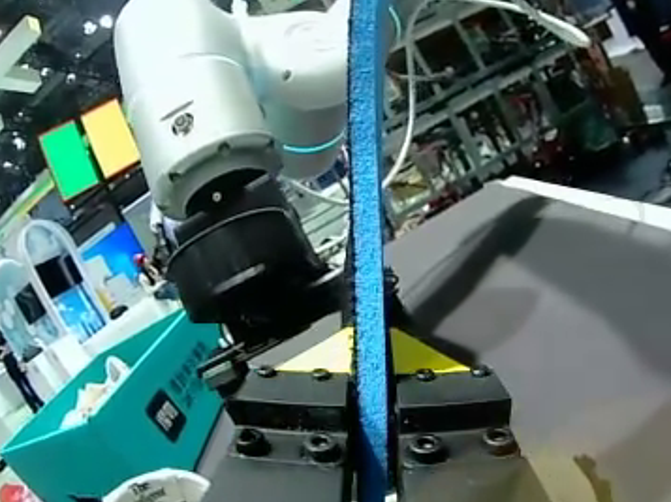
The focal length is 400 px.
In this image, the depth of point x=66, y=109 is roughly 5.5m.
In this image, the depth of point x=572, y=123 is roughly 2.1m.
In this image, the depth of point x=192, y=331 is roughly 0.6m.
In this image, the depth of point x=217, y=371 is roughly 0.2m.
